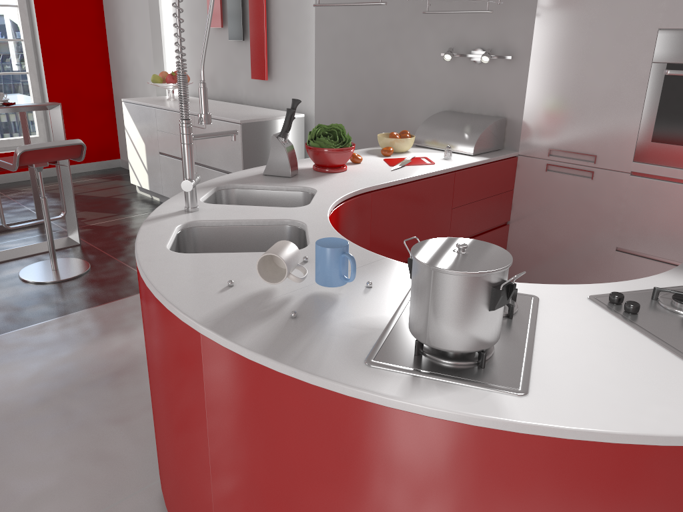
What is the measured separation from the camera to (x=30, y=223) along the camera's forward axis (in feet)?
12.4

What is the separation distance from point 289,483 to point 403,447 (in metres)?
0.30

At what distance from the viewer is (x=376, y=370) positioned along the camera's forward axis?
1.10 m

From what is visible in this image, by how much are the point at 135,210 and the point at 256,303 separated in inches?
163

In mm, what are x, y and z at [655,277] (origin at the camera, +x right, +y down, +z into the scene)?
(827, 57, 1559)

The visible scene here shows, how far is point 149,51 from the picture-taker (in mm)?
5743

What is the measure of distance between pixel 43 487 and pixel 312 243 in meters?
1.27

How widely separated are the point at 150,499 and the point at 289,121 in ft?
5.06

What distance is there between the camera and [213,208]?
2090 mm

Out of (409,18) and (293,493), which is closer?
(293,493)

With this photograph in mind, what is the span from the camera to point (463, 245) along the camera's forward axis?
110cm

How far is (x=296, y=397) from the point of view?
3.67ft

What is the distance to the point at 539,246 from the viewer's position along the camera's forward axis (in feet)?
10.8

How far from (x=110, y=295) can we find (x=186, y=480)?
221cm

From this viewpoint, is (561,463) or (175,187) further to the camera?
(175,187)

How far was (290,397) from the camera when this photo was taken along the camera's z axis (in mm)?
1129

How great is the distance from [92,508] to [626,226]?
2.63 m

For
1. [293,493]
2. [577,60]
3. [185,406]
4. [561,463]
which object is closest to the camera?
[561,463]

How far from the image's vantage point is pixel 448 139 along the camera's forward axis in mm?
3199

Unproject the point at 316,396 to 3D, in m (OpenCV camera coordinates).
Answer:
(-0.05, 0.26, 1.09)

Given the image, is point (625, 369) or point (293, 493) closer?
point (625, 369)

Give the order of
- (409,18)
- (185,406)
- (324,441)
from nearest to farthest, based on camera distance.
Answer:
1. (324,441)
2. (185,406)
3. (409,18)

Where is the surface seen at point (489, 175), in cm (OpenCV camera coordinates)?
(77, -42, 309)
